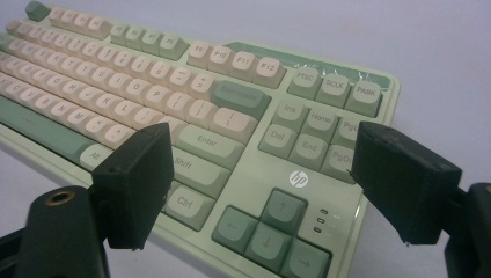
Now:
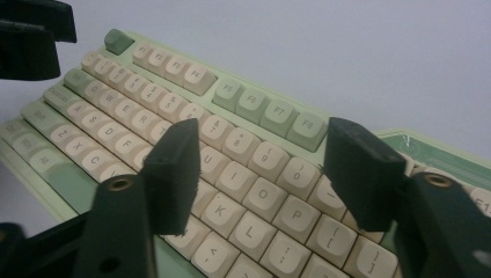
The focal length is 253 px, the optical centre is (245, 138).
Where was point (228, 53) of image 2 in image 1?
[138, 19]
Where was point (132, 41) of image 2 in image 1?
[50, 9]
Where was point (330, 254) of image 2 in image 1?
[176, 111]
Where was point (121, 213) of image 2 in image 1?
on the gripper
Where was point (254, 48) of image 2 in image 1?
[159, 12]
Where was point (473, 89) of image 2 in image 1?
[312, 21]
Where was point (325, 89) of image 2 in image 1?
[209, 34]
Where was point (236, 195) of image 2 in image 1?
[120, 91]
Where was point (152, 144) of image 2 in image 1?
[64, 74]
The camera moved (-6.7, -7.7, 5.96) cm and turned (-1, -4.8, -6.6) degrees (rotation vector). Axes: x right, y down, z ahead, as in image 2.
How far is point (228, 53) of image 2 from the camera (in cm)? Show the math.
In image 1: (138, 19)
Lens distortion: small
With the camera's turn undone = (138, 19) rotated by (1, 4.8, 6.6) degrees = (175, 7)
Disparity in x = 175 - 228 = -53 px
Pixels from centre = 175 - 245 = -70 px
Depth = (focal length * move right - pixels from centre * move ahead) / disparity = (253 * (-6.7) - (-70) * 5.96) / (-53) = (-1695.1 - (-417.2)) / (-53) = -1277.9 / (-53) = 24.1 cm
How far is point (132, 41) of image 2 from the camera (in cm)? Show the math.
In image 1: (50, 9)
Lens distortion: small
With the camera's turn undone = (50, 9) rotated by (1, 4.8, 6.6) degrees = (95, -9)
Disparity in y = -9 - 41 = -50 px
Pixels from centre = -9 - 138 = -147 px
Depth = (focal length * move down - pixels from centre * move ahead) / disparity = (253 * (-7.7) - (-147) * 5.96) / (-50) = (-1948.1 - (-876.12)) / (-50) = -1071.98 / (-50) = 21.4 cm
